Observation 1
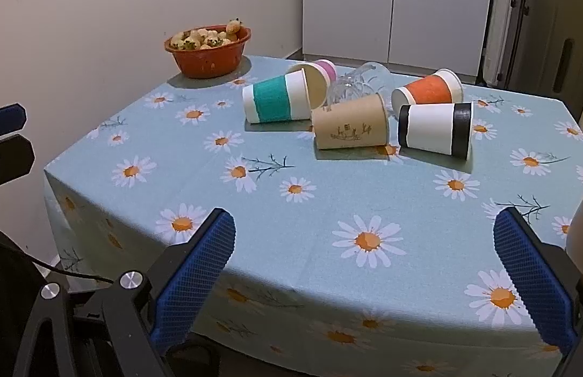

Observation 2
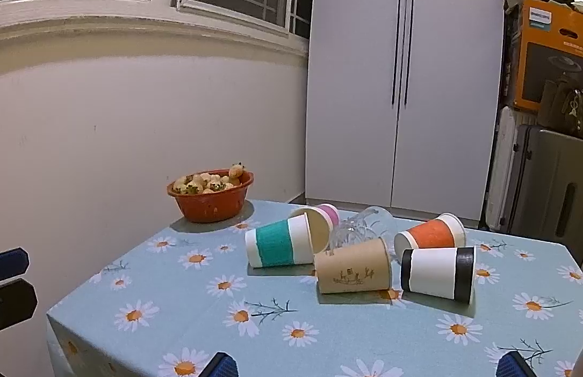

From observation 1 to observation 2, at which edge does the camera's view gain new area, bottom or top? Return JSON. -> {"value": "top"}
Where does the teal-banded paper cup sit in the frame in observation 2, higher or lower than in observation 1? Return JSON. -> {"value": "lower"}
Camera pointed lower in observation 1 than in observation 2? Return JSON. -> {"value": "yes"}
